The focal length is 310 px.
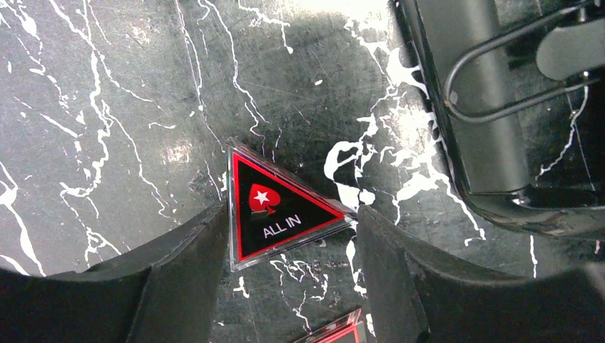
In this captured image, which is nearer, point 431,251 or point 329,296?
point 431,251

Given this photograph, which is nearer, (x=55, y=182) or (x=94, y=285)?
(x=94, y=285)

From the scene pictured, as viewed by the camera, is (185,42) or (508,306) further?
(185,42)

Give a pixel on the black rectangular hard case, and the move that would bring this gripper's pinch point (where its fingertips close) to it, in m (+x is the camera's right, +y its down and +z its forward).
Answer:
[489,153], offset (0.076, -0.026, -0.033)

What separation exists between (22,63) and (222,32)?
9.6 centimetres

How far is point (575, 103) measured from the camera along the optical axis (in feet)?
0.411

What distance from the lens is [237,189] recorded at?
5.52 inches

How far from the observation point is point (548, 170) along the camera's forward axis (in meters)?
0.137

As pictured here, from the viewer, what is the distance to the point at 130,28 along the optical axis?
0.423 feet

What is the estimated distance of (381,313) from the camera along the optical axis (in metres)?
0.106

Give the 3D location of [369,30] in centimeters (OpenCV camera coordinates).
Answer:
(2.9, -5.7, 12.1)

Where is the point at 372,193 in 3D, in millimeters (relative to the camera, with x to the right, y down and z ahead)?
(37, 9, 150)

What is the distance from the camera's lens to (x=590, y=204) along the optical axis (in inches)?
4.26

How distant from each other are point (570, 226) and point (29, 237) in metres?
0.272

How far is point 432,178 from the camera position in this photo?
144mm

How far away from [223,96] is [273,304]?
0.408 ft

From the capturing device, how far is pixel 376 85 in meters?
0.130

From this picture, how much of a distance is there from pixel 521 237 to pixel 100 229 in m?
0.226
